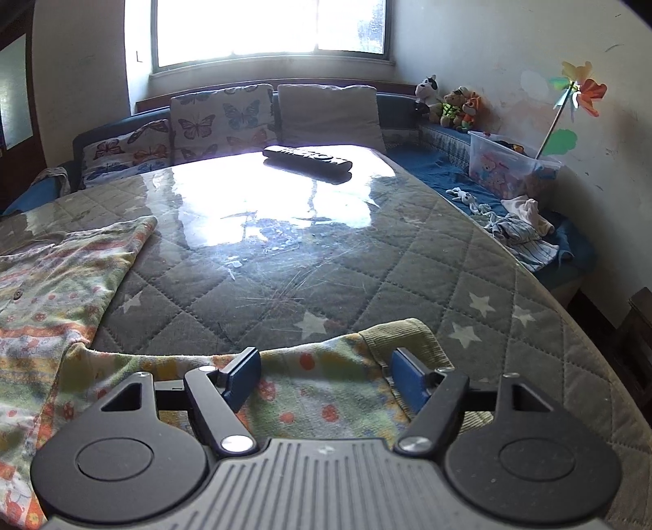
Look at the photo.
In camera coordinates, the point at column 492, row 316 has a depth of 199mm.
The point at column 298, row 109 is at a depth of 1503mm.
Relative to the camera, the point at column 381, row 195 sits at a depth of 361mm.
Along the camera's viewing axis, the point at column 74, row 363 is 140mm out.
